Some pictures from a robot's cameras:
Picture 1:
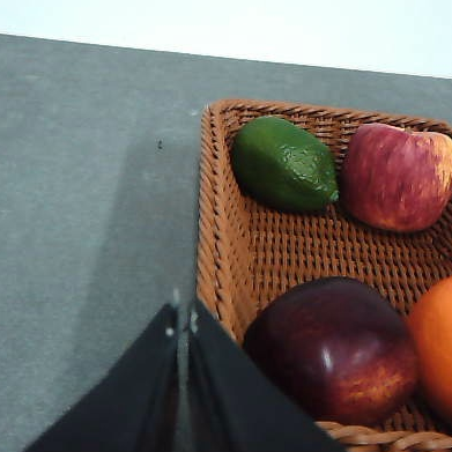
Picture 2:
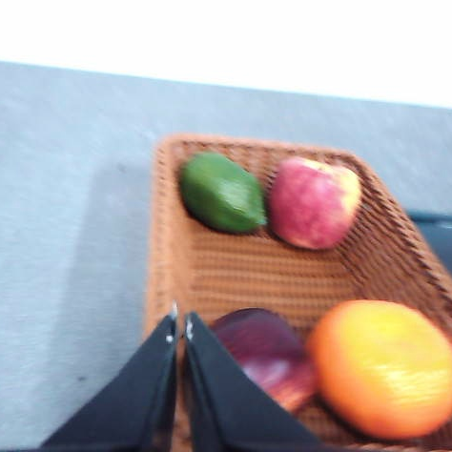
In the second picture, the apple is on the right.
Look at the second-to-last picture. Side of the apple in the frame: right.
